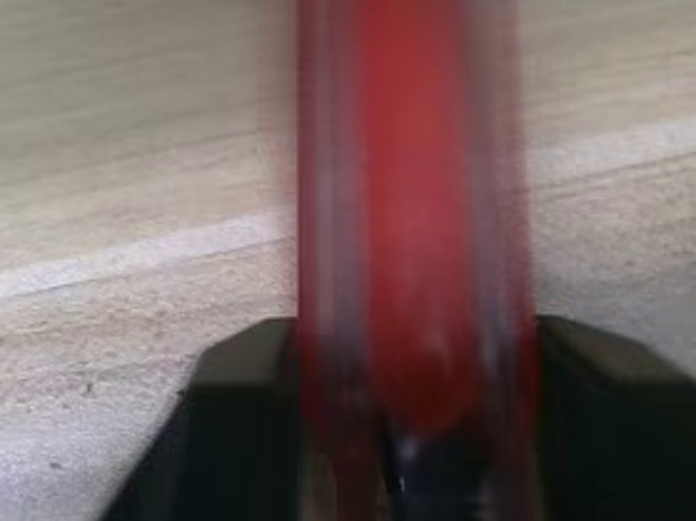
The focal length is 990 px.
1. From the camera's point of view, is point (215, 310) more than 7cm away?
yes
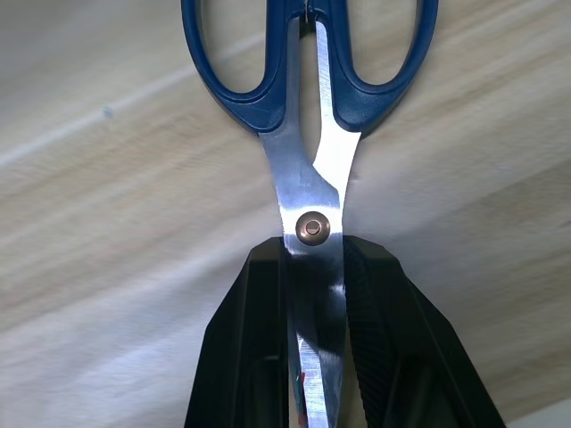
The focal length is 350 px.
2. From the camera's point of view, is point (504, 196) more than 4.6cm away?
yes
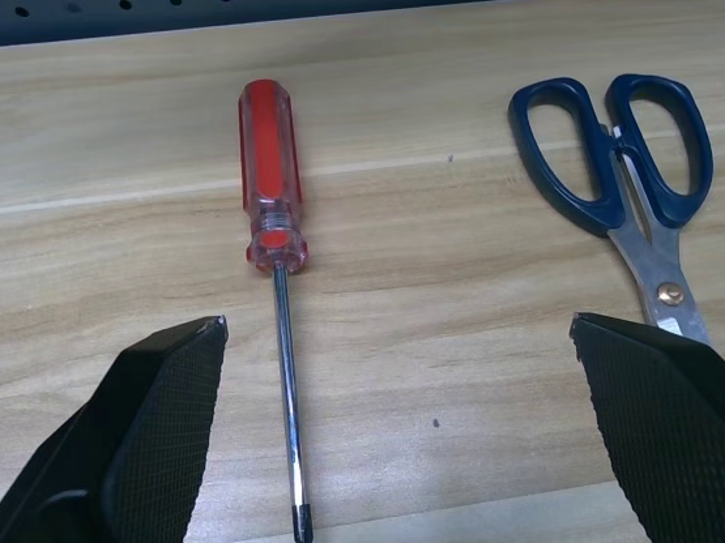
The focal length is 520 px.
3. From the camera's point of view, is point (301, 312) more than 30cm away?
no
